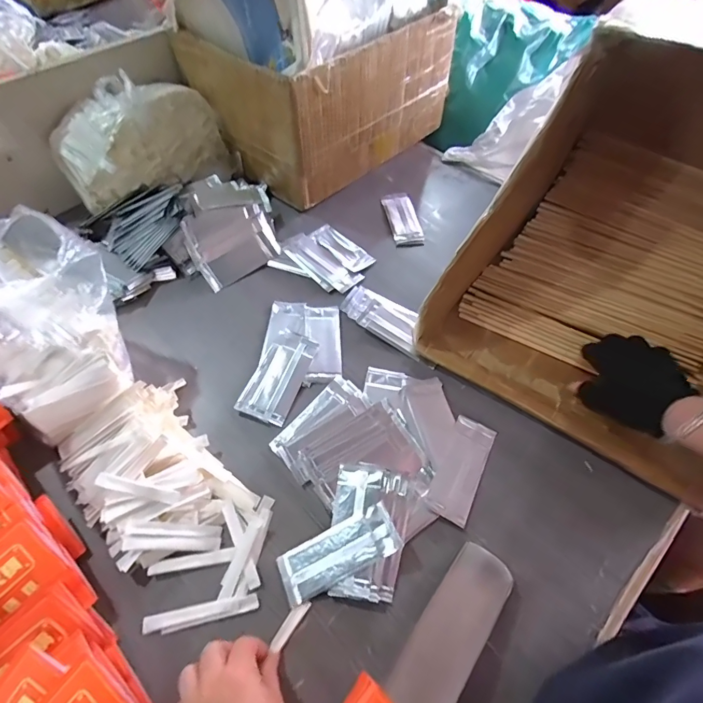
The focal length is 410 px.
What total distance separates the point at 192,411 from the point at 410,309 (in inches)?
12.88

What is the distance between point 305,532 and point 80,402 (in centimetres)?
28.6

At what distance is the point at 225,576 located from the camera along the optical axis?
41.5 centimetres

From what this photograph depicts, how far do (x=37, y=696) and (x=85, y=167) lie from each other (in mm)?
655

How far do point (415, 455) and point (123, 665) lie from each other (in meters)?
0.33

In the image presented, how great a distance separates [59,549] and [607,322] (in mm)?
691

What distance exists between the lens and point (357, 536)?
0.42 m

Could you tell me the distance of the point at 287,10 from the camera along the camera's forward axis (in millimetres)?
522

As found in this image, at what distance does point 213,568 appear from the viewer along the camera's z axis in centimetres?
41.8

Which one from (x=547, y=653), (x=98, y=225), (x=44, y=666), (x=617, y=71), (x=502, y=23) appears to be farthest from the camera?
(x=502, y=23)

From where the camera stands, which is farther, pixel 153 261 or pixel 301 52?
pixel 153 261

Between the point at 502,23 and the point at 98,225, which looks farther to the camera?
the point at 502,23

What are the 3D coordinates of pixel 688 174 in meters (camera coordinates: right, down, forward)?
(0.512, -0.269, 0.629)

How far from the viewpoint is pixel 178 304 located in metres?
0.63

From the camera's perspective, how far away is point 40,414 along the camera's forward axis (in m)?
0.43

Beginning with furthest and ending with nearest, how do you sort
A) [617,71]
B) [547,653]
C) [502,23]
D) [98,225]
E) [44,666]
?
[502,23] → [98,225] → [617,71] → [547,653] → [44,666]

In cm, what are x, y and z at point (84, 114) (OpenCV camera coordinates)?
(-41.1, -36.4, 63.6)

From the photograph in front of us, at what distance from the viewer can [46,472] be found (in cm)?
48.3

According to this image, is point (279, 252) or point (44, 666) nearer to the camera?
point (44, 666)

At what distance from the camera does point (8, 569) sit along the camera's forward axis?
0.37 metres

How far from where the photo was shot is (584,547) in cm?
42.8

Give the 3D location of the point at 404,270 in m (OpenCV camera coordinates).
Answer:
(0.086, -0.131, 0.672)

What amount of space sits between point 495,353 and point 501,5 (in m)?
0.86
